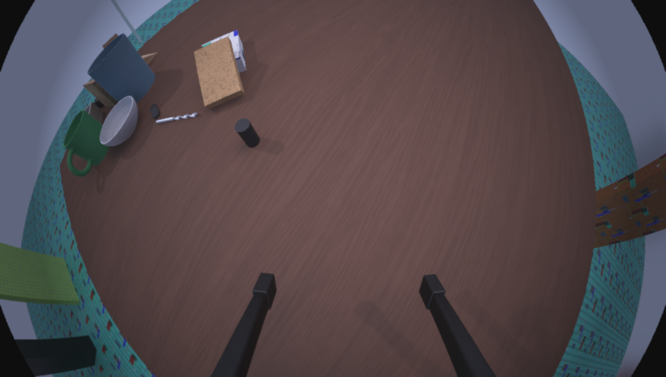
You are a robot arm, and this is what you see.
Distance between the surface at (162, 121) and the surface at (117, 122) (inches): 5 in
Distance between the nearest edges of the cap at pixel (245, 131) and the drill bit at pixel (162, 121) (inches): 3 in
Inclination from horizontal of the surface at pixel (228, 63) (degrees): 28 deg
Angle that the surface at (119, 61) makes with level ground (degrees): 89 deg
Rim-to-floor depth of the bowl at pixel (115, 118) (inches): 1 in
